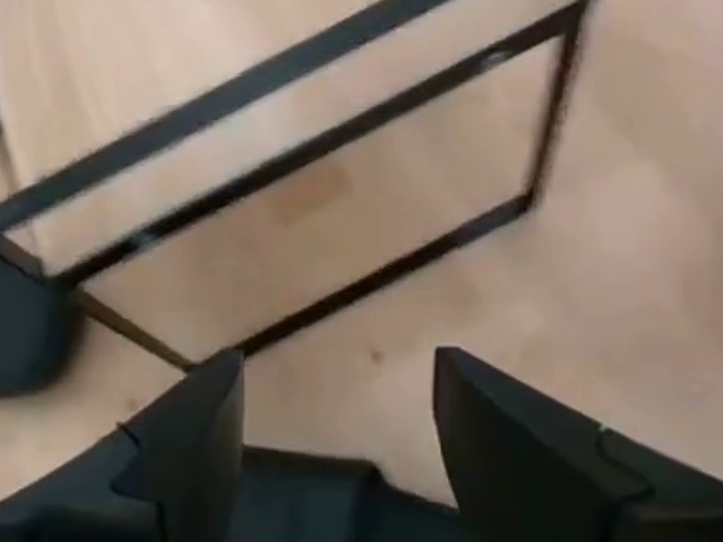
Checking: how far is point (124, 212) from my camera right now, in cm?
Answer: 18.4 cm.
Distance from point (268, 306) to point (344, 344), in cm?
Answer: 4.6 cm.
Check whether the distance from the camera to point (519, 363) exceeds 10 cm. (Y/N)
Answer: Y.
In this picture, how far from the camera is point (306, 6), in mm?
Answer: 212 mm.
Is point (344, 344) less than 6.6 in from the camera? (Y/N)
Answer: N.
